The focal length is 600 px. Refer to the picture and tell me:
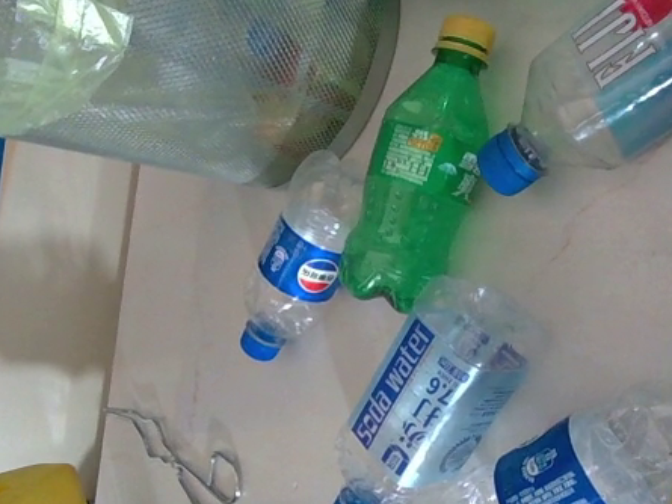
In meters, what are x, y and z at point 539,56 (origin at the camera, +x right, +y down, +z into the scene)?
(0.092, -0.088, 0.265)

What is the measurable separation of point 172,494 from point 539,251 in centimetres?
43.0

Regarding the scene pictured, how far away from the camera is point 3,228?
2.243 feet

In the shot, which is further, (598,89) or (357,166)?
(357,166)

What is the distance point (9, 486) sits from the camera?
0.082 m

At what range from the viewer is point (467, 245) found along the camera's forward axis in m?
0.343

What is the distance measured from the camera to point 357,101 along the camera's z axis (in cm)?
41.0

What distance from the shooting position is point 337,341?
0.415 meters

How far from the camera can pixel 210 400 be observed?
53.1 centimetres

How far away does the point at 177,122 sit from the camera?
36.4 centimetres

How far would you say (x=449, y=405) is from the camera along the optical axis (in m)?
0.274

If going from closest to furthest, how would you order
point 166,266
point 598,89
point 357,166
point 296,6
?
point 598,89
point 296,6
point 357,166
point 166,266

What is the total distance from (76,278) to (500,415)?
0.592 meters

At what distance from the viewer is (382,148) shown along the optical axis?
0.320m

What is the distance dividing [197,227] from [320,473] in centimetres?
28.8

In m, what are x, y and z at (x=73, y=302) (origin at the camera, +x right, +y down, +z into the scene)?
(-0.319, 0.062, 0.736)

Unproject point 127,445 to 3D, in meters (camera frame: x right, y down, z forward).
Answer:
(-0.227, 0.212, 0.647)

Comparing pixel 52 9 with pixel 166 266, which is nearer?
pixel 52 9

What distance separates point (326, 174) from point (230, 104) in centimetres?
7.1

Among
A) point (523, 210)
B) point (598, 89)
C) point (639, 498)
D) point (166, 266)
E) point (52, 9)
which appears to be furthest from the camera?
point (166, 266)

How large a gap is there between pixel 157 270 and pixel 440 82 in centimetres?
42.6

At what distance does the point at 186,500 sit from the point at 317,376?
8.55 inches

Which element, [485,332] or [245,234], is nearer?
[485,332]
